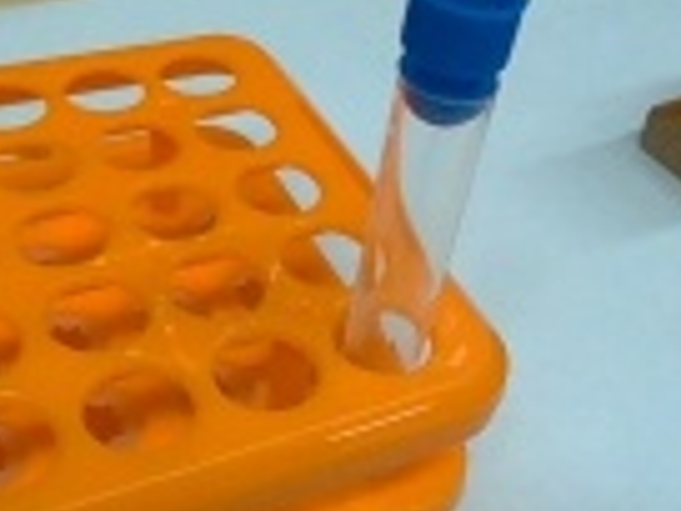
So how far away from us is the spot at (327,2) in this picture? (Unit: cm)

38.6 centimeters.

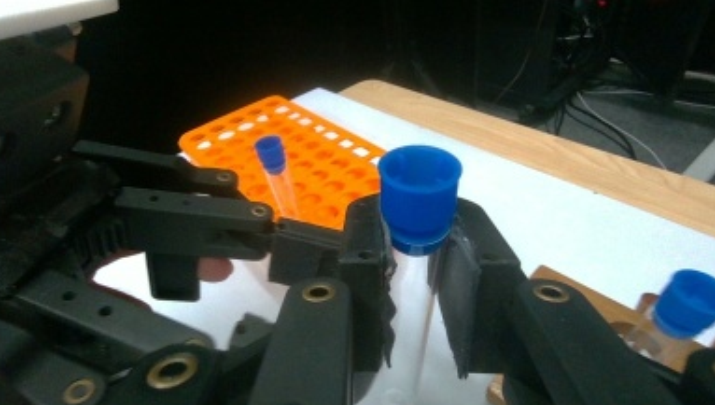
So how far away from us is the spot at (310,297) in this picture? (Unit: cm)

7.0 centimeters.

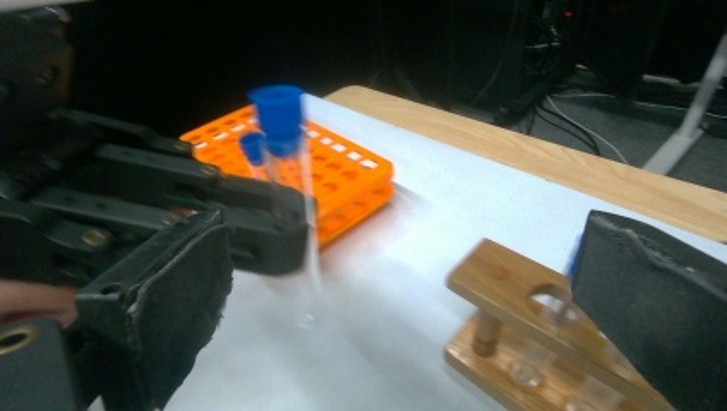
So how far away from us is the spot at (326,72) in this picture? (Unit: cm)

145.9 centimeters.

